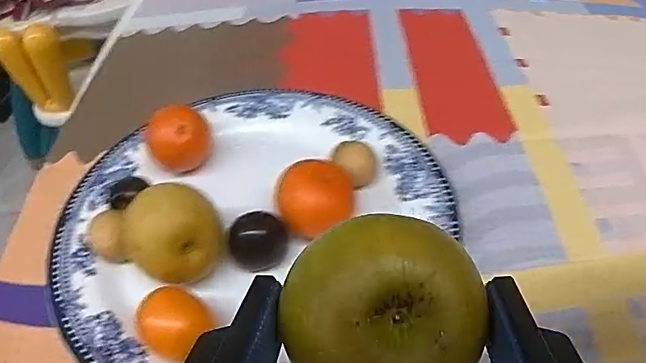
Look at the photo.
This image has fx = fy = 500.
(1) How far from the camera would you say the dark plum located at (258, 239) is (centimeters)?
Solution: 22
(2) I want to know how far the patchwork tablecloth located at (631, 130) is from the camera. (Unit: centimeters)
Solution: 32
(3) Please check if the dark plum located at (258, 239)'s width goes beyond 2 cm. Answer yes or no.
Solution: yes
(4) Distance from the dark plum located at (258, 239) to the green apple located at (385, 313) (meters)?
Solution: 0.14
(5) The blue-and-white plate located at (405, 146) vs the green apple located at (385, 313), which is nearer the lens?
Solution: green apple
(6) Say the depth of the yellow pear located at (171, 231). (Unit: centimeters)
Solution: 20
